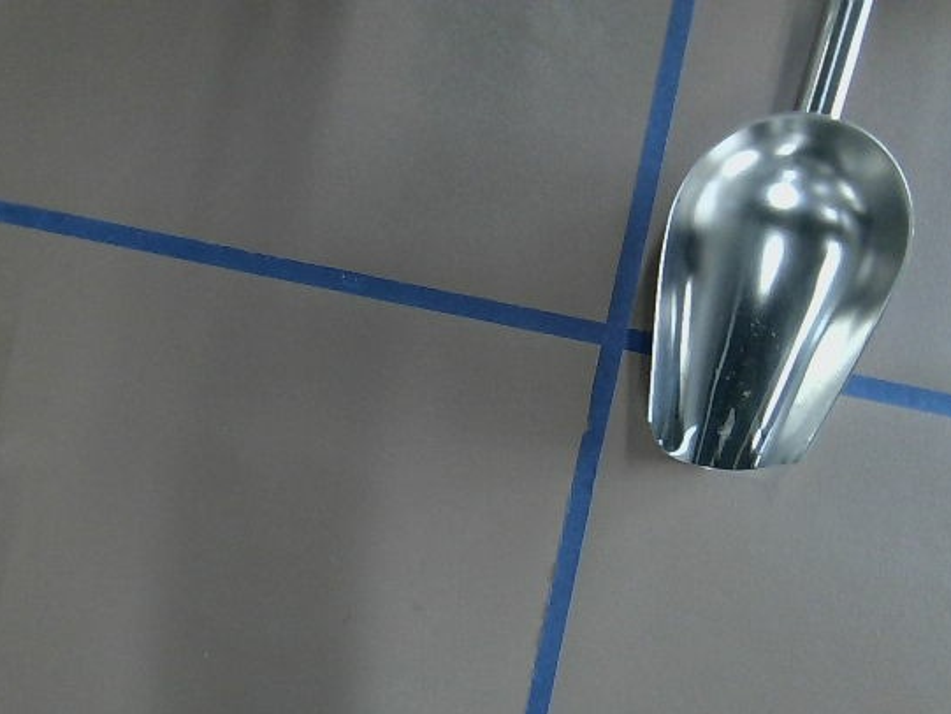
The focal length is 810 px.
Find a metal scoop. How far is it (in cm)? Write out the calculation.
Position in the image: (772, 299)
Edges: (678, 188), (895, 284)
Size in pixels = sqrt((895 - 678)^2 + (284 - 188)^2) = 237 px
True size: about 9.7 cm
Distance = focal length * true size / size in pixels = 810 * 9.7 / 237 = 33.2 cm
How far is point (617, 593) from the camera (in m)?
0.369
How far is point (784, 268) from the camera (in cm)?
33.5
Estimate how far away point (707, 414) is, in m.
0.352
